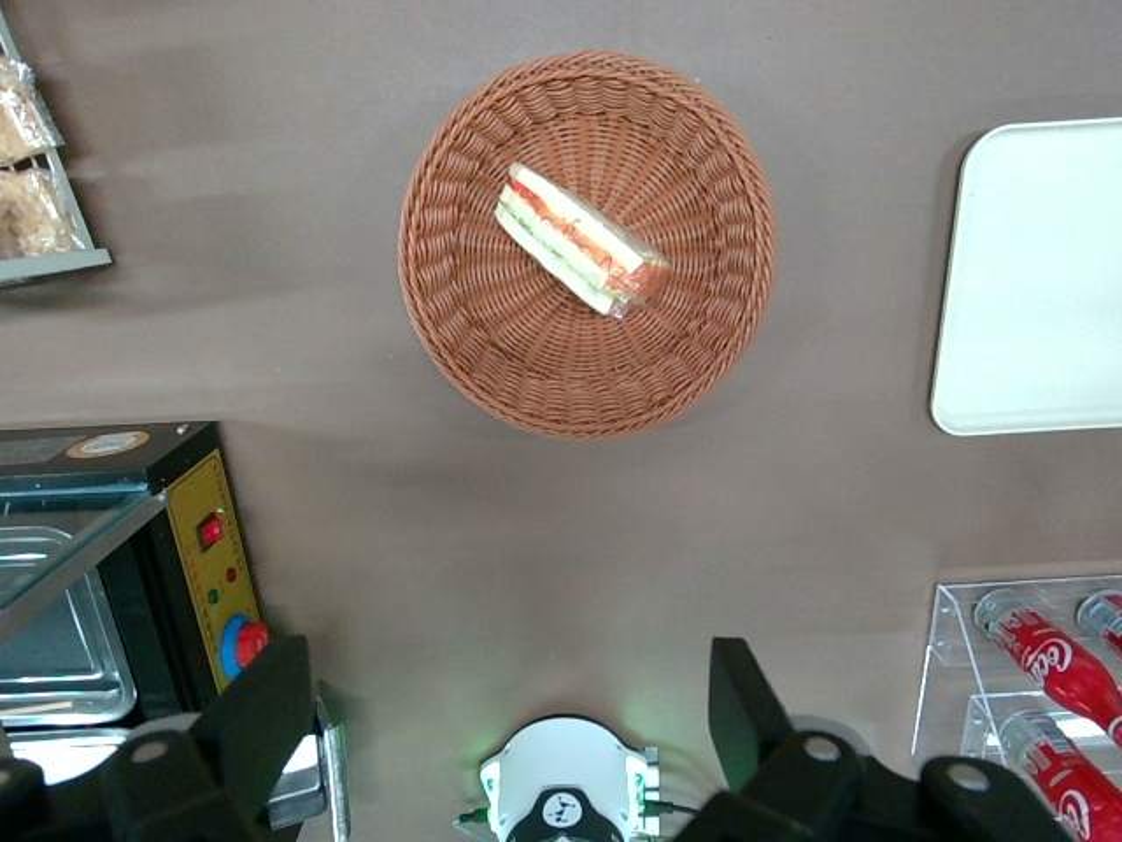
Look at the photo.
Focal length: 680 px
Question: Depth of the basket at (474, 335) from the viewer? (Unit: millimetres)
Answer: 584

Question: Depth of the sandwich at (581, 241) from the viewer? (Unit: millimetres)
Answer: 476

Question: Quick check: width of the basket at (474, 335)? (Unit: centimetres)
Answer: 29.1

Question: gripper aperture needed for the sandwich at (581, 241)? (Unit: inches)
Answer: 2.1

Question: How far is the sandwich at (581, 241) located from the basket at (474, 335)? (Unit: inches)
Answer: 5.9

